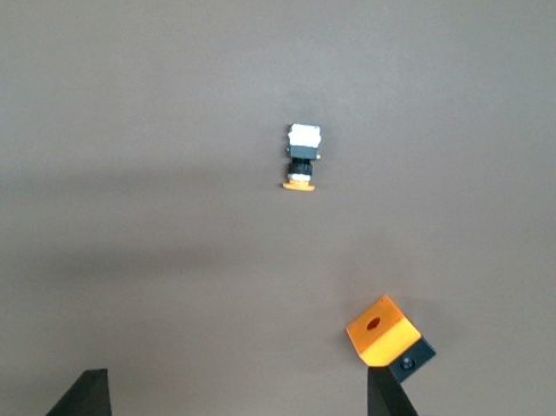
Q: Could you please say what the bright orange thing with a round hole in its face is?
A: An orange block
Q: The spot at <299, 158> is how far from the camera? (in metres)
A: 0.527 m.
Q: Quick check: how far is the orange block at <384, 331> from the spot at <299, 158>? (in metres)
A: 0.231 m.
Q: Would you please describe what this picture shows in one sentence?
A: A plain grey surface holds a small white, dark and yellow item and an orange block with a dark part attached, with two black gripper fingers at the bottom edge.
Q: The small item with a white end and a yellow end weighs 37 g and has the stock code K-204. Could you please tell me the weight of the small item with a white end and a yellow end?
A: It weighs 37 g.
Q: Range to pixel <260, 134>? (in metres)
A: 0.540 m.
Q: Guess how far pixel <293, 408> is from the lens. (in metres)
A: 0.610 m.
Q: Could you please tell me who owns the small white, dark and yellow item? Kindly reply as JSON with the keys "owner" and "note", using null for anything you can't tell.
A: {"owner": null, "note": "The photo does not show who owns this item."}
